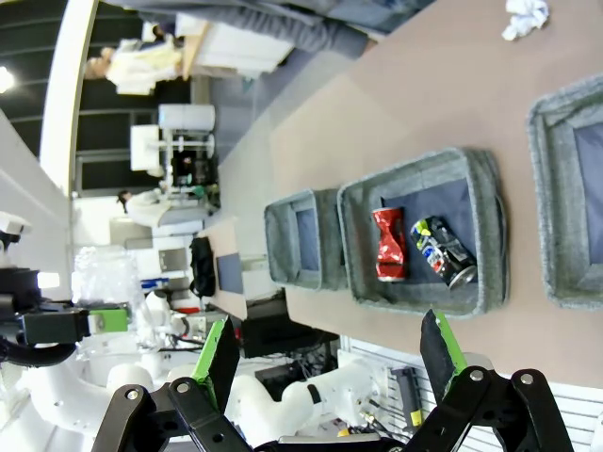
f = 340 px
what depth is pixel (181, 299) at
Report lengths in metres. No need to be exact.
Roughly 5.69m.
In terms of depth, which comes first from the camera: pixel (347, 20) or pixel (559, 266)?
Pixel (559, 266), it seems.
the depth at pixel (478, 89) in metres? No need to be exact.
Looks like 0.42m.
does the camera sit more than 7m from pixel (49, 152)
Nope
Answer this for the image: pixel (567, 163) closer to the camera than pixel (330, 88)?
Yep
